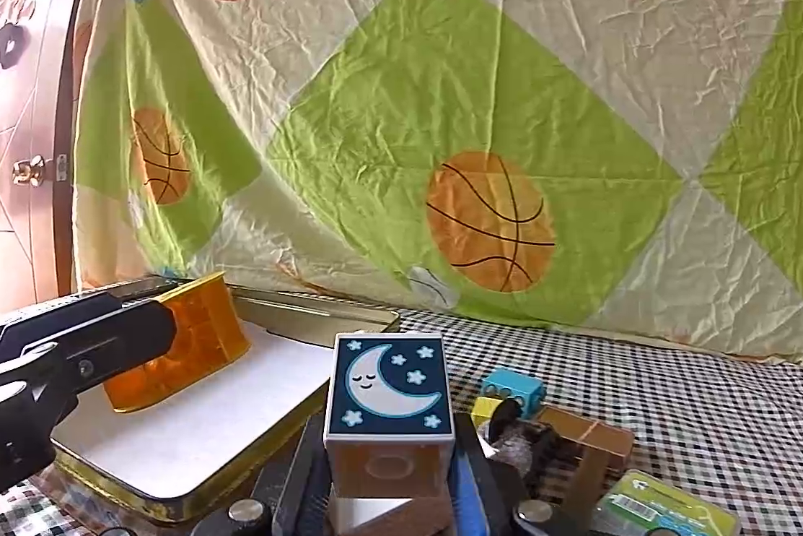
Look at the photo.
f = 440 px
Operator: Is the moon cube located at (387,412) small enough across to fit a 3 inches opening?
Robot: yes
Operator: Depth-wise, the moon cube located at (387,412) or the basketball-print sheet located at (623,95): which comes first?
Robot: the moon cube
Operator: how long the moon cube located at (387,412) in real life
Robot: 1.8 inches
